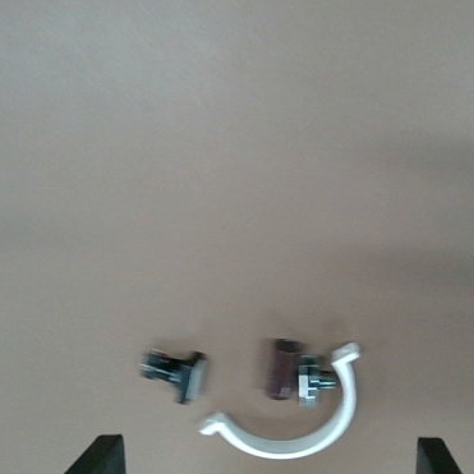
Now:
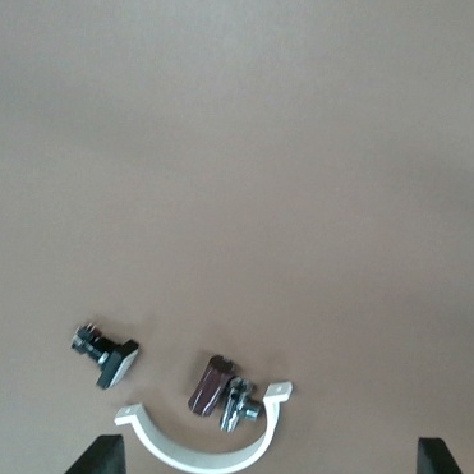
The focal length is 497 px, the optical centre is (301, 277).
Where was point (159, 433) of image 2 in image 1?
[247, 434]
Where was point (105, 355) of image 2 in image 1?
[174, 373]
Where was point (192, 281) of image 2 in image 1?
[234, 276]
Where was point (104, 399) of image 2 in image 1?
[185, 415]
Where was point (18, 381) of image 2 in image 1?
[102, 428]
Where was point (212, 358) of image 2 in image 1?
[274, 342]
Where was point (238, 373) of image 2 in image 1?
[302, 350]
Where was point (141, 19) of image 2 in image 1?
[116, 51]
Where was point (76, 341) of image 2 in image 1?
[143, 368]
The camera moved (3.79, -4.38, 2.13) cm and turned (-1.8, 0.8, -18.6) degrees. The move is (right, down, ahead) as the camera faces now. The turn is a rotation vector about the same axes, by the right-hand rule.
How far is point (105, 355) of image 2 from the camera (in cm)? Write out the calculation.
Same point in image 1: (174, 373)
Lens distortion: small
Without the rotation = (174, 373) rotated by (1.8, -0.8, 18.6) degrees = (146, 311)
Disparity in y = 311 − 355 = -44 px
Pixels from centre = 311 − 277 = 34 px
Depth = (focal length × move down − pixels from centre × move ahead) ÷ disparity = (497 × (-4.38) − 34 × 2.13) ÷ (-44) = (-2176.86 − 72.42) ÷ (-44) = -2249.28 ÷ (-44) = 51.1 cm
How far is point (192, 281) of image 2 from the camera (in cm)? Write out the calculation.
Same point in image 1: (234, 276)
Lens distortion: small
Without the rotation = (234, 276) rotated by (1.8, -0.8, 18.6) degrees = (233, 238)
Disparity in y = 238 − 281 = -43 px
Pixels from centre = 238 − 277 = -39 px
Depth = (focal length × move down − pixels from centre × move ahead) ÷ disparity = (497 × (-4.38) − (-39) × 2.13) ÷ (-43) = (-2176.86 − (-83.07)) ÷ (-43) = -2093.79 ÷ (-43) = 48.7 cm
